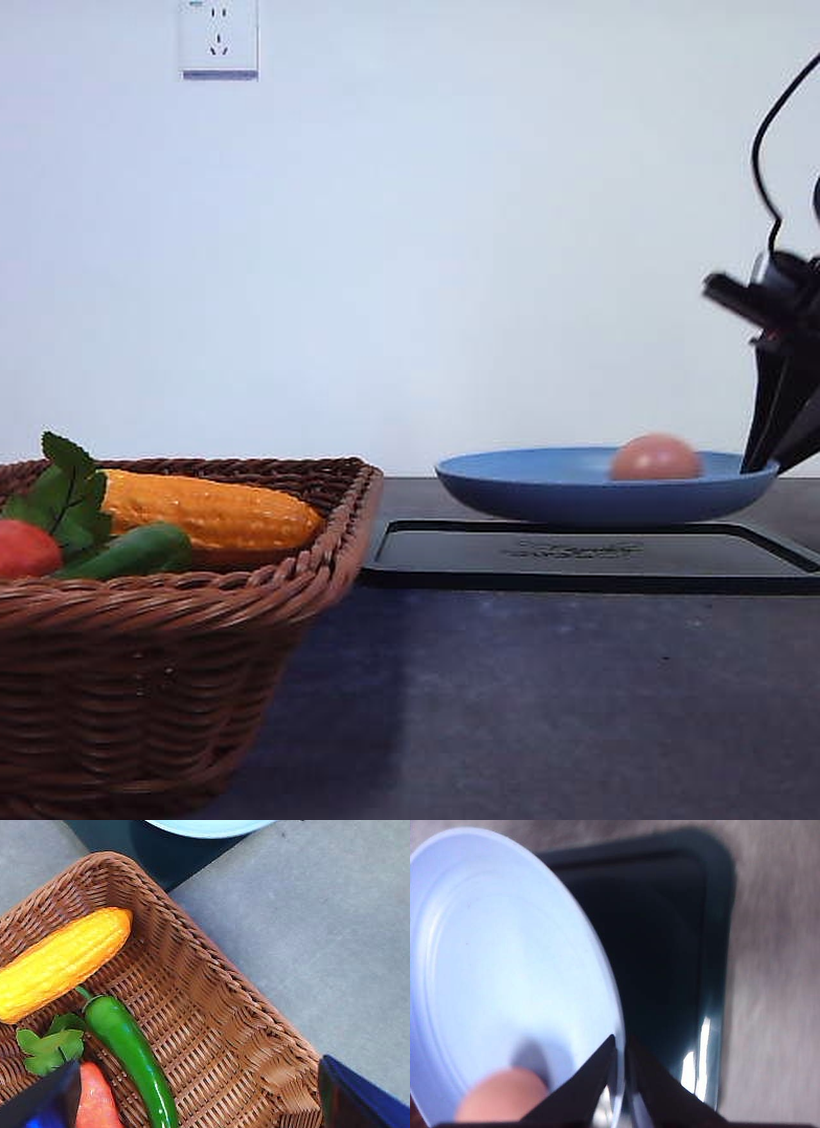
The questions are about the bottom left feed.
(1) How far does the green pepper at [135, 1066] sit from the yellow corn cob at [55, 966]?
A) 15.1 centimetres
B) 10.0 centimetres
Solution: B
(2) Between the basket at [216, 1019] and the spot at [372, 872], what's the distance?
A) 40.6 centimetres
B) 20.4 centimetres
Solution: B
(3) Estimate how far from the lens the spot at [60, 936] is.
A) 38.1 centimetres
B) 80.6 centimetres
C) 18.0 centimetres
D) 170.3 centimetres
Solution: A
(4) Give me the range from the camera to the spot at [372, 872].
A) 43.7 centimetres
B) 81.2 centimetres
Solution: A
